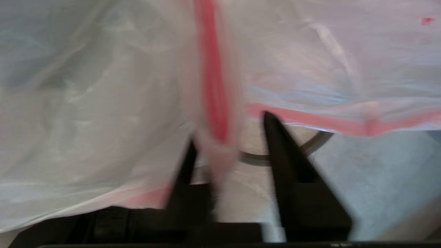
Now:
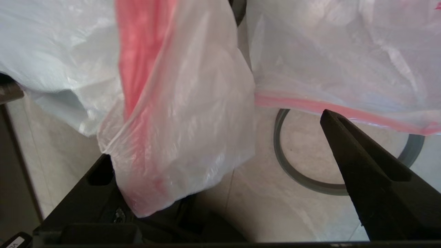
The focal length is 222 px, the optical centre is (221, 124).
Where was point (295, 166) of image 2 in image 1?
[240, 147]
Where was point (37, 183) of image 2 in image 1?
out of view
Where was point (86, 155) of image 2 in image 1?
out of view
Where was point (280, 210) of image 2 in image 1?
[234, 189]
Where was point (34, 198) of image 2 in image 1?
out of view
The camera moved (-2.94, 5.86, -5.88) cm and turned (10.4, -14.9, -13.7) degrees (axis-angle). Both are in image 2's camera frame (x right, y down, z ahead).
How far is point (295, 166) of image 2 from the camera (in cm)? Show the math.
Same point in image 1: (240, 147)
Lens distortion: small
Corrected for the turn = (240, 147) rotated by (-10.4, 14.9, 13.7) degrees = (291, 203)
Shift in y = 203 - 166 = 37 px
Pixels from centre = 203 - 124 = 79 px
Depth = (focal length × move down - pixels from centre × move ahead) / shift = (222 × 5.86 - 79 × (-5.88)) / 37 = (1300.92 - (-464.52)) / 37 = 1765.44 / 37 = 47.7 cm
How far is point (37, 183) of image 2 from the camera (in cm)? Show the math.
Same point in image 1: out of view, so can't triangulate
Depth by eye ≈ 74.1 cm
